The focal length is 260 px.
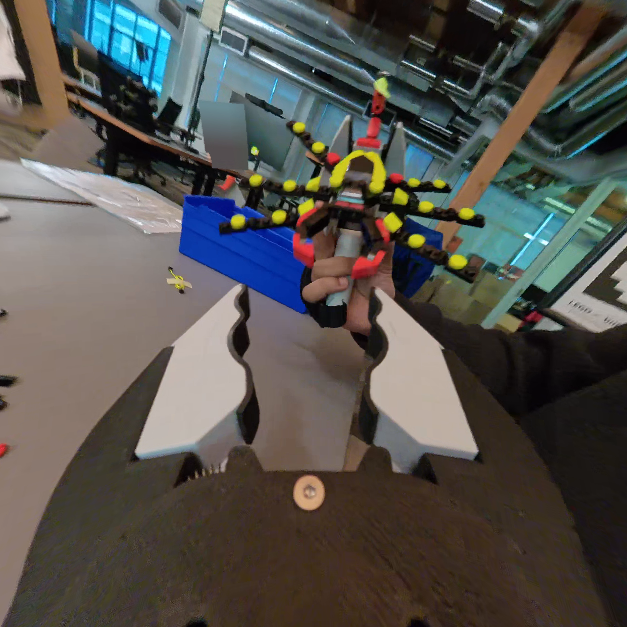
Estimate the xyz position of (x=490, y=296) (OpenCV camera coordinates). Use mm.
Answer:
(2654, -262, 3948)

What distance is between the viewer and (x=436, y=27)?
3217 millimetres

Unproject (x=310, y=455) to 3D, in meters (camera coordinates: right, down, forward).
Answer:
(-0.003, 0.134, 0.248)

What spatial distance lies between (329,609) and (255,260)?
0.47 metres

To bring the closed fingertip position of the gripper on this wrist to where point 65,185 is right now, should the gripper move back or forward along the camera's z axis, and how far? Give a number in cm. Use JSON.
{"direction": "forward", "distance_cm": 36.0}

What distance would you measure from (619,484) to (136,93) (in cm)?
289.7

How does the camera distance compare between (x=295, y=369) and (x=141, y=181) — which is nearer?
(x=295, y=369)

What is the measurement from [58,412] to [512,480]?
0.26 meters

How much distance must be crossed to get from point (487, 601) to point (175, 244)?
1.955 feet

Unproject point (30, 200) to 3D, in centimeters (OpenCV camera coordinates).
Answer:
(-44.4, -17.6, 41.2)

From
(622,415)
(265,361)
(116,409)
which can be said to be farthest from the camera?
(265,361)

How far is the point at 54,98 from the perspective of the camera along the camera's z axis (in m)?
0.34

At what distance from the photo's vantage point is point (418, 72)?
11.703 ft

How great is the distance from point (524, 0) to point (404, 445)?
314.1cm

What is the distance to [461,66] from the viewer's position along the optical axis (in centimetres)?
345.7

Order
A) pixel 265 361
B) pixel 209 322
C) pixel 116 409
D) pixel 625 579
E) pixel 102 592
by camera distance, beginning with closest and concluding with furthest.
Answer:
pixel 102 592, pixel 116 409, pixel 209 322, pixel 625 579, pixel 265 361

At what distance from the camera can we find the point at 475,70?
10.364ft

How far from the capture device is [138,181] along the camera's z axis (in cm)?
276.6

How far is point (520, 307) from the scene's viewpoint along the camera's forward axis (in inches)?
151.31

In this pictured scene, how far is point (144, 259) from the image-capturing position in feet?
1.37

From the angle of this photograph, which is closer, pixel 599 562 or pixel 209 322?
pixel 209 322

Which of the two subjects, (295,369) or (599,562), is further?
(295,369)

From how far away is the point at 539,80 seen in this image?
2.10 m

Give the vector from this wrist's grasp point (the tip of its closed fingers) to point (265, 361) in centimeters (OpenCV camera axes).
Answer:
(-6.2, 7.6, 18.6)

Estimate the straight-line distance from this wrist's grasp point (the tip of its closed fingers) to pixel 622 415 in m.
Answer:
0.27

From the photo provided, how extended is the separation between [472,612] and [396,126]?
0.21m

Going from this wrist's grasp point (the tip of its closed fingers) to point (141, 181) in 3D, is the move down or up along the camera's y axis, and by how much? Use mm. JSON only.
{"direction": "up", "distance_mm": 1428}
